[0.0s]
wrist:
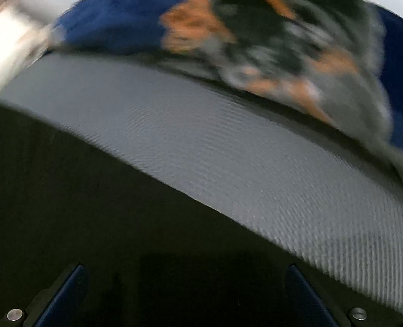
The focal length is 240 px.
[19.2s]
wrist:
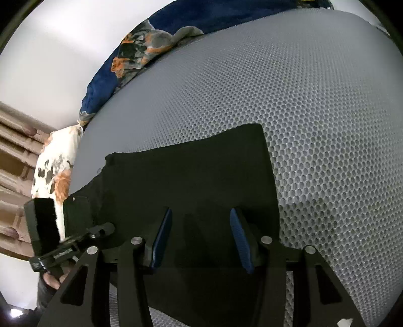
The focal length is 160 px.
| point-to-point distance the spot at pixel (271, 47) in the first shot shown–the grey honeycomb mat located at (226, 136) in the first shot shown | 9 cm |
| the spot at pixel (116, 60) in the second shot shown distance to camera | 31 cm |
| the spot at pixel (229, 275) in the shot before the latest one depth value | 13 cm |
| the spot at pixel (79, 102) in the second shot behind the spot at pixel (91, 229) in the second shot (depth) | 37 cm |
